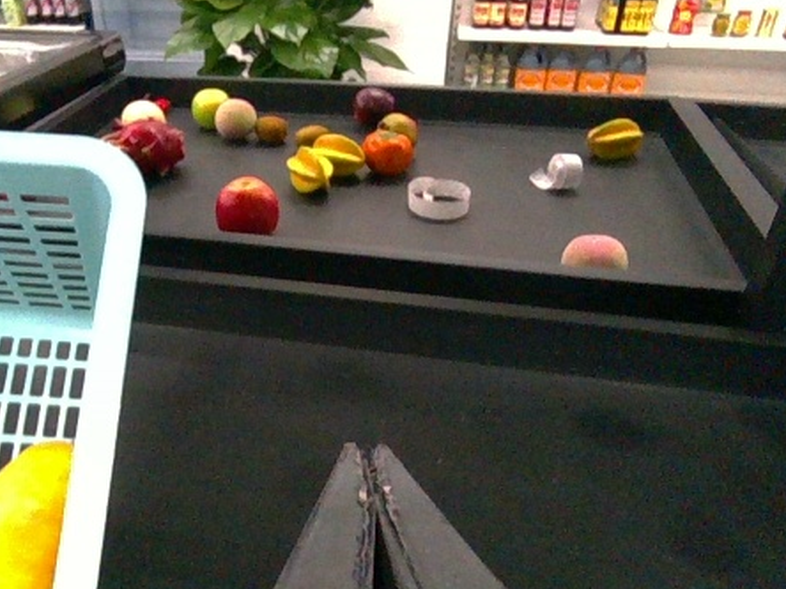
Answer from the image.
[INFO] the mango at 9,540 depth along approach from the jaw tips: 22 cm
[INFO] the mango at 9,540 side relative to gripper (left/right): left
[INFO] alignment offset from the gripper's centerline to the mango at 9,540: left: 18 cm, then down: 27 cm
